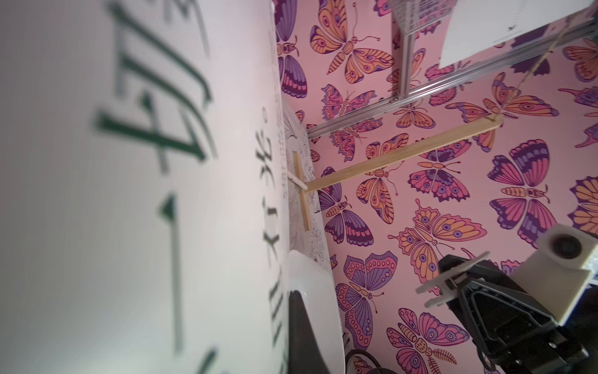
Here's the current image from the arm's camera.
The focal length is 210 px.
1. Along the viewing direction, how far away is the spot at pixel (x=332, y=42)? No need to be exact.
613 millimetres
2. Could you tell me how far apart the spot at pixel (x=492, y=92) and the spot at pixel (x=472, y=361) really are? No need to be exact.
780 millimetres
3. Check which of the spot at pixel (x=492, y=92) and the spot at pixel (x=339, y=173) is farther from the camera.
the spot at pixel (x=492, y=92)
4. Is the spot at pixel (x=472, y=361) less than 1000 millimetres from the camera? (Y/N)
Y
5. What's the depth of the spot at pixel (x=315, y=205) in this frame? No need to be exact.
728 millimetres
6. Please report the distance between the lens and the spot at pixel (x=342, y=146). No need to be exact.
899 millimetres
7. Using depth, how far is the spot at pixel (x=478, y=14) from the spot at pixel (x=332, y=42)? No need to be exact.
452 millimetres
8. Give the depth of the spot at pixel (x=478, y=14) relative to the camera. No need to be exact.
224 millimetres
